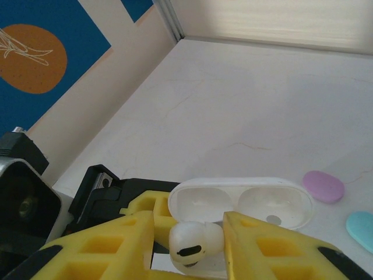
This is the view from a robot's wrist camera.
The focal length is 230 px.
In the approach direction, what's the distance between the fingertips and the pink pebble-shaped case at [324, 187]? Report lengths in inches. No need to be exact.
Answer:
9 in.
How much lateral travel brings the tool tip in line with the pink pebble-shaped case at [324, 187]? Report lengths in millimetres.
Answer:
Right by 215 mm.
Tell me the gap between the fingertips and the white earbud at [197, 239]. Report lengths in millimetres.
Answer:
13 mm.
